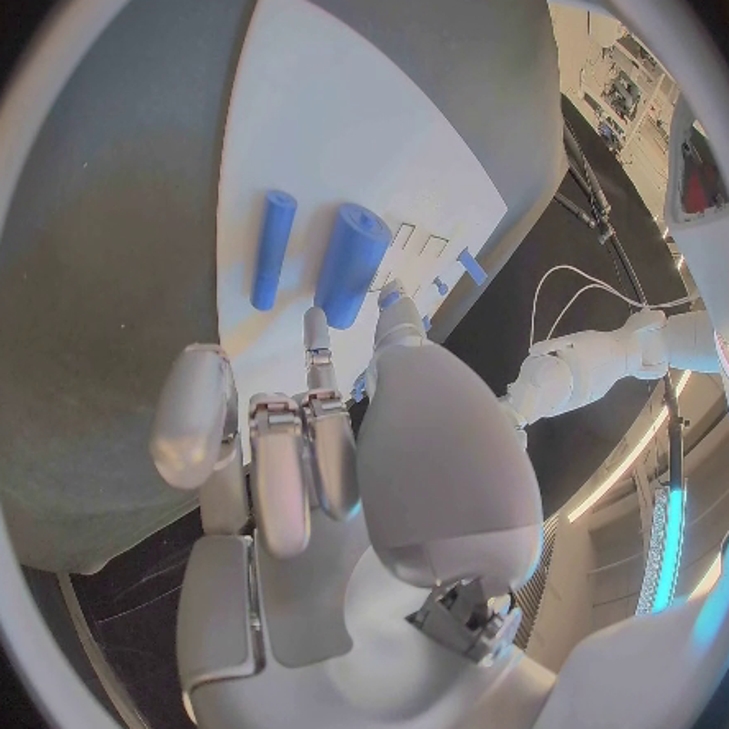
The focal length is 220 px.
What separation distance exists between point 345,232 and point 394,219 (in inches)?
2.40

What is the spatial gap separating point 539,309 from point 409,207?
0.715 metres

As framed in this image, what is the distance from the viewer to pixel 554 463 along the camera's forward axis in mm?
806

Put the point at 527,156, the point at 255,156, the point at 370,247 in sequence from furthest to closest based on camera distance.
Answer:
the point at 527,156 > the point at 370,247 > the point at 255,156

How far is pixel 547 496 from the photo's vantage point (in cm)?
84.5

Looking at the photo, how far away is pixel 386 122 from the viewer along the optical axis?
87 mm

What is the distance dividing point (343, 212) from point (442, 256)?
170 millimetres

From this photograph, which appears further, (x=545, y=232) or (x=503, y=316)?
(x=503, y=316)

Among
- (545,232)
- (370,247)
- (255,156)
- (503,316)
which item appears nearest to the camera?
(255,156)

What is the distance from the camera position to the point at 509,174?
20.2 cm

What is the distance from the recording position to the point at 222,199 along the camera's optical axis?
70mm

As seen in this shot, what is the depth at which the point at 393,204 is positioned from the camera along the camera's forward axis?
0.441 ft

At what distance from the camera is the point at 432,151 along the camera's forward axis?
0.386ft

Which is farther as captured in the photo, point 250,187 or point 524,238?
point 524,238

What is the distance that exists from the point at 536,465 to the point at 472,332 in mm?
655

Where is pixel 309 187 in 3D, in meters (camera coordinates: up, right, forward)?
(0.068, -0.027, 0.092)

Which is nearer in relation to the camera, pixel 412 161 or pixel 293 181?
pixel 293 181

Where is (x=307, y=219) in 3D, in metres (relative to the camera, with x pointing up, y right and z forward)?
(0.061, -0.030, 0.105)

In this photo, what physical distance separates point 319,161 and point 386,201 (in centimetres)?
5.8

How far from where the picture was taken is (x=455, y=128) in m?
0.112

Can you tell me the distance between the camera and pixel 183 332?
0.325ft

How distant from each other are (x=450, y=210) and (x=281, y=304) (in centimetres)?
16.6

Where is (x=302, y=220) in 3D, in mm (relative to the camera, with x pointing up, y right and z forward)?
(59, -32, 104)
